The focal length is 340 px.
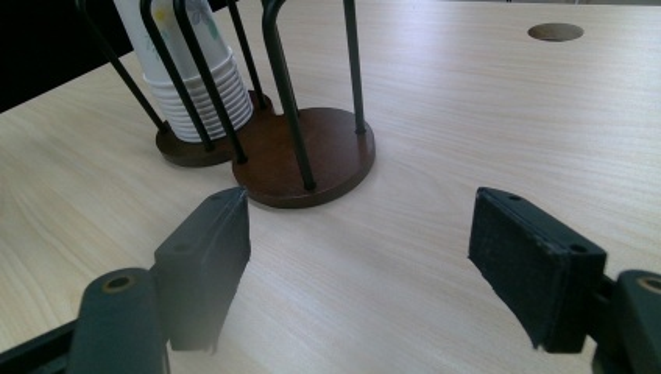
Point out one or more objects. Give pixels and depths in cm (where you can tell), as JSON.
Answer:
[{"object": "empty ring", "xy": [312, 151]}, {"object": "cups", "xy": [194, 86], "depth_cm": 25.0}]

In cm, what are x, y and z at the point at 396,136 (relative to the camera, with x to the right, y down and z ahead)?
(5.2, -3.9, 26.2)

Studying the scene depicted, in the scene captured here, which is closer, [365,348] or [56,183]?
[365,348]

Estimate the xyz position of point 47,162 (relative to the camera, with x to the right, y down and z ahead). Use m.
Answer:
(-0.272, -0.023, 0.323)

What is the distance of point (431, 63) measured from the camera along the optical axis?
0.339 meters

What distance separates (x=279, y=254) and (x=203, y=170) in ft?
0.377

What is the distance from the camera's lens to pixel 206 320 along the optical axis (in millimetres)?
71

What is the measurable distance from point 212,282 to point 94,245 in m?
0.207

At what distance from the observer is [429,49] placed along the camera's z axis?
363mm

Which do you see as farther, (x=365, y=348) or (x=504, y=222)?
(x=365, y=348)

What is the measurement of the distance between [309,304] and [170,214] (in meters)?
0.129

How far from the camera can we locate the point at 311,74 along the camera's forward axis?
0.365 meters

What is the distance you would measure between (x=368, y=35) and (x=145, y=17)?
0.285 meters

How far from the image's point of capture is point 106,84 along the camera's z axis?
0.447 meters

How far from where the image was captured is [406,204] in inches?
8.26

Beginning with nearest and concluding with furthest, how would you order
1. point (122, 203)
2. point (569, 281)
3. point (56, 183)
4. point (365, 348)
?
point (569, 281), point (365, 348), point (122, 203), point (56, 183)

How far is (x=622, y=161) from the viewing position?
0.678 ft

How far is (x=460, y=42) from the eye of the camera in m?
0.361
